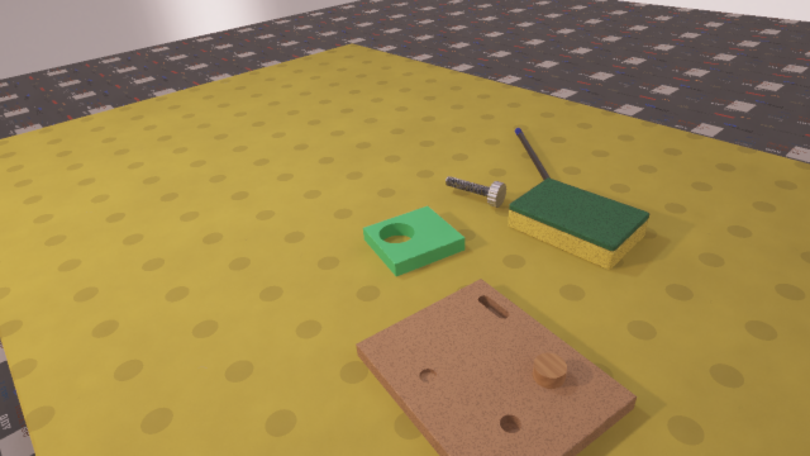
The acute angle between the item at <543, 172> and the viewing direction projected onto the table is 1 degree.
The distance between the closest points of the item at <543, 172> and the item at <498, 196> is 1.9 inches.
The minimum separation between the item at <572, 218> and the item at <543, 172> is 0.5 inches.
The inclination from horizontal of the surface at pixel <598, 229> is 0 degrees.
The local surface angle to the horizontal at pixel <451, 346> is 0 degrees.
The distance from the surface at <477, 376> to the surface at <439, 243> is 5.4 inches.
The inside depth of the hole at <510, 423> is 0.3 inches.
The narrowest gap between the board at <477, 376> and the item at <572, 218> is 3.2 inches.
